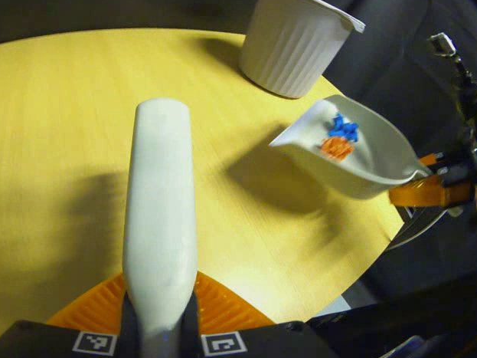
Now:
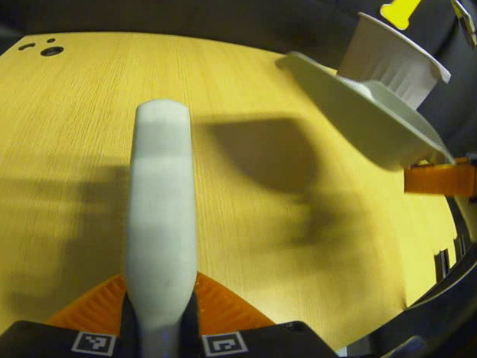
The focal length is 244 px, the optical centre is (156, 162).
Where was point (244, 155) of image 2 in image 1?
hidden
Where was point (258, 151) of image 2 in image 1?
hidden
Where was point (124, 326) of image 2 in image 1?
on the gripper
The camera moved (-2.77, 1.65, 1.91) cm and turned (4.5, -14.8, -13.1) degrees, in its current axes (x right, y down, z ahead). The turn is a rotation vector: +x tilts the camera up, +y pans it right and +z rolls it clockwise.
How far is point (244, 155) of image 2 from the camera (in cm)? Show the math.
Same point in image 1: hidden, so can't triangulate
Estimated depth ≈ 30.9 cm
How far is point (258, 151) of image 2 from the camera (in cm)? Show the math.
Same point in image 1: hidden, so can't triangulate
Estimated depth ≈ 31.7 cm
